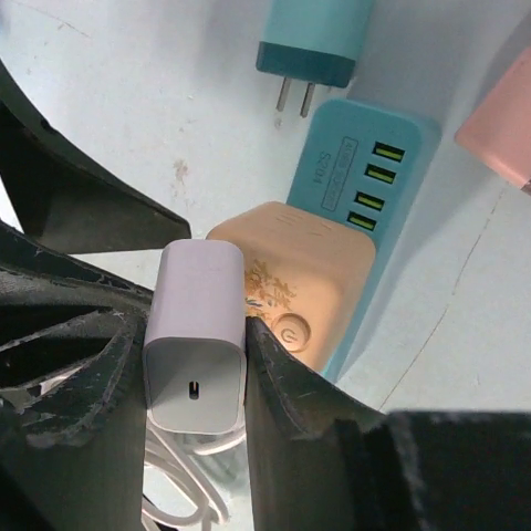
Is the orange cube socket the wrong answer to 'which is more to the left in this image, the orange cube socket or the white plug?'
yes
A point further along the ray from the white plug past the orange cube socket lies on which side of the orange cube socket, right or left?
right
